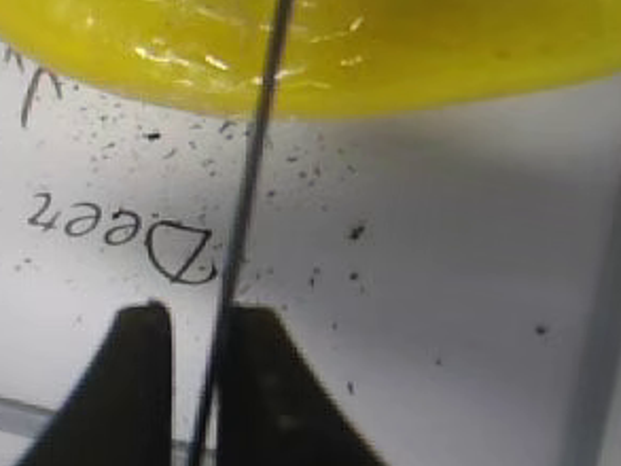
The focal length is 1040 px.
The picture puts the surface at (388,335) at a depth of 9.6 in.
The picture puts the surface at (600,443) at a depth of 9.8 in.
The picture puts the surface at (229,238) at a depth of 9.5 in.
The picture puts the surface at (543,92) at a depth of 9.3 in.
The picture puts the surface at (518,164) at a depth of 9.4 in.
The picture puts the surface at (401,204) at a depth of 9.4 in.
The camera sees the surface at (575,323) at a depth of 9.6 in.
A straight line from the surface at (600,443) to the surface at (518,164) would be 2.5 in long.
